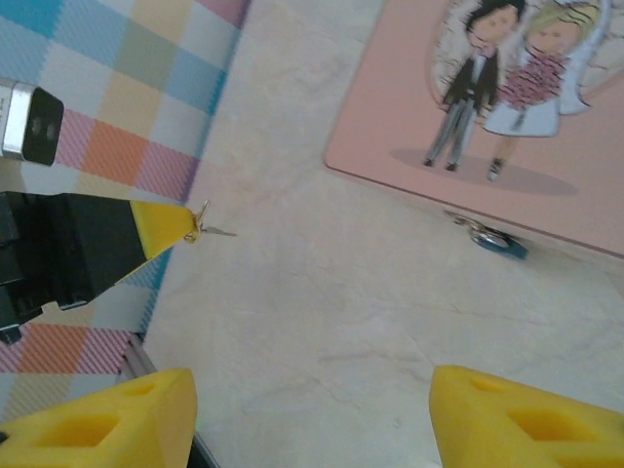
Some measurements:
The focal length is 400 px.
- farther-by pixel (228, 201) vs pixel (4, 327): 15.1in.
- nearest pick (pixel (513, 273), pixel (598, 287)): Pixel (598, 287).
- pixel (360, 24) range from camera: 17.4in.
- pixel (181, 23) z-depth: 27.8in.
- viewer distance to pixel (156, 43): 27.1in.
